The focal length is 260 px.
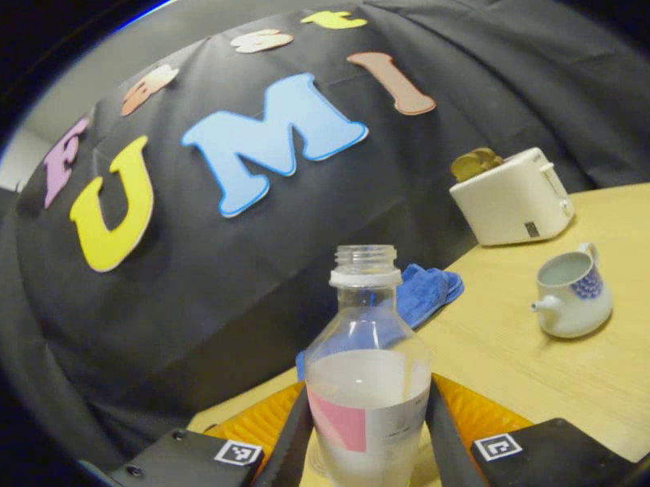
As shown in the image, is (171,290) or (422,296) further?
(171,290)

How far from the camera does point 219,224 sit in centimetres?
55.4

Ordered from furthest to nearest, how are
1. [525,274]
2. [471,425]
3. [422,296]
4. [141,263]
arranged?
[141,263], [422,296], [525,274], [471,425]

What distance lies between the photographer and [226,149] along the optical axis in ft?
1.860

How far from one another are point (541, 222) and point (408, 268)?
0.316m

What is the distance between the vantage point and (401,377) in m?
0.090

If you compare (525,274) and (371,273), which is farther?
(525,274)

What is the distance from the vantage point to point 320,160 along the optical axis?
57.8 cm

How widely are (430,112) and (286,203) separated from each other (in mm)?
506

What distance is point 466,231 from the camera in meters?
0.590

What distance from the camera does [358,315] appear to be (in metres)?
0.109

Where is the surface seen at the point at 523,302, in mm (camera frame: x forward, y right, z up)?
(275, 276, -90)

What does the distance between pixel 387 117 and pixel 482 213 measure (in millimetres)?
375

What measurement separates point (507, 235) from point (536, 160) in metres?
0.185

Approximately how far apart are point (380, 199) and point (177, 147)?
55.2 cm

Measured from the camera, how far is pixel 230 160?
56.5cm

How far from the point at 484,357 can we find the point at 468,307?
0.154 metres

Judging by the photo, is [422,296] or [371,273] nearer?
[371,273]

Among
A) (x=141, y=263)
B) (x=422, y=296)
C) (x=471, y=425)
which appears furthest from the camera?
(x=141, y=263)

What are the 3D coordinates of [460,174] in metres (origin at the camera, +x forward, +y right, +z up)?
(0.496, 0.290, 0.181)

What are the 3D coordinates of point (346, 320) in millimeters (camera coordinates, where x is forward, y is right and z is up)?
(111, 9, -39)

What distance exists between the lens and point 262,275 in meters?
0.550

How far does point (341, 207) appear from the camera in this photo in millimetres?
571
